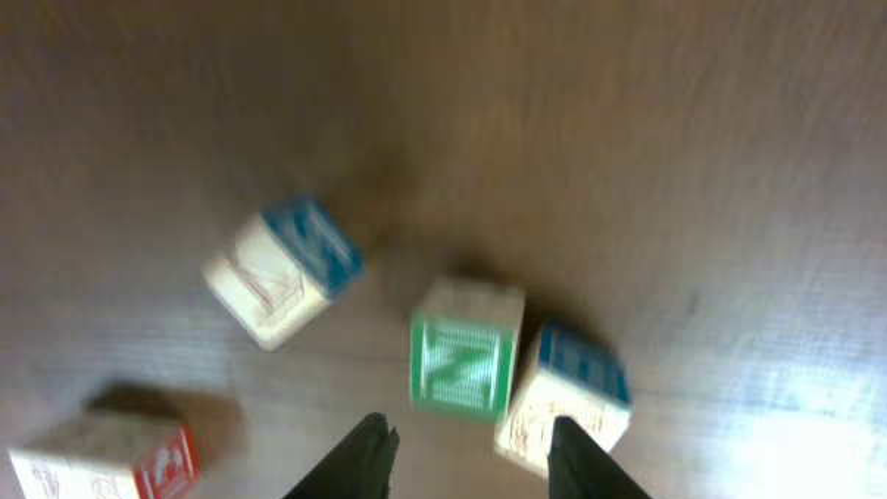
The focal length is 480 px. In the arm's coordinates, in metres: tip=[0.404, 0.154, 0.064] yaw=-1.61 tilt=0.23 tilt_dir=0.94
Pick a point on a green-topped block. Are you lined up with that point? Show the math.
Green-topped block: pixel (468, 314)
Going straight down, the gripper lands at: (494, 348)
Gap right in the image ≈ -0.009 m
Gap up in the image ≈ 0.005 m
Image right, in the arm's axes = (cos(yaw), sin(yaw)) = (cos(-1.61), sin(-1.61)) = (-0.039, -0.999)
Image up, in the arm's axes = (-sin(yaw), cos(yaw)) = (0.999, -0.039)
Move = gap right · image right + gap up · image up = -0.009 · (-0.039, -0.999) + 0.005 · (0.999, -0.039) = (0.005, 0.009) m
New position = tip + move = (0.404, 0.154) + (0.005, 0.009) = (0.409, 0.163) m
Length of the move = √(0.005² + 0.009²) = 0.010 m
Lined up (within 0.02 m)? 0.010 < 0.02, so yes
